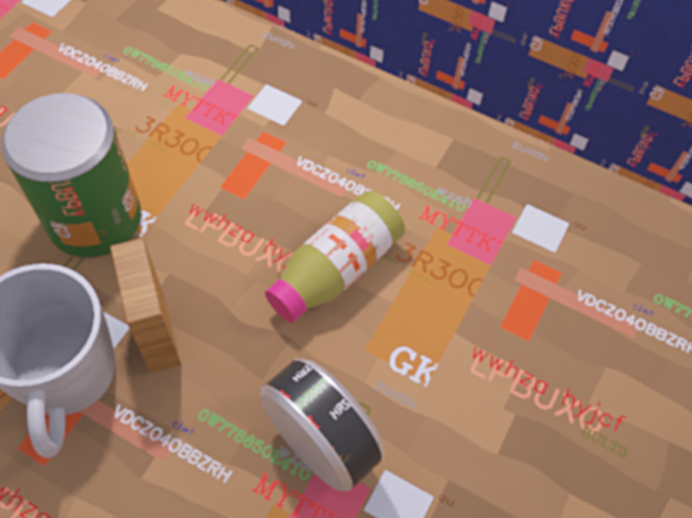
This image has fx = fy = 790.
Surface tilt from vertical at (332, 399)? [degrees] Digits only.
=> 86
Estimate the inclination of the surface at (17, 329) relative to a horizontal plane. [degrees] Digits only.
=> 83
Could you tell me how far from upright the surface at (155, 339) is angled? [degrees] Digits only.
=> 0
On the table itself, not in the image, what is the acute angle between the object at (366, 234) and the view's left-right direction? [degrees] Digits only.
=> 47
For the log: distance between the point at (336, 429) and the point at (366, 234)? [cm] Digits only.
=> 16.4
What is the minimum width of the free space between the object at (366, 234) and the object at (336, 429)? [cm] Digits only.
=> 4.3
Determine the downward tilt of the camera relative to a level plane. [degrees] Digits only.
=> 61
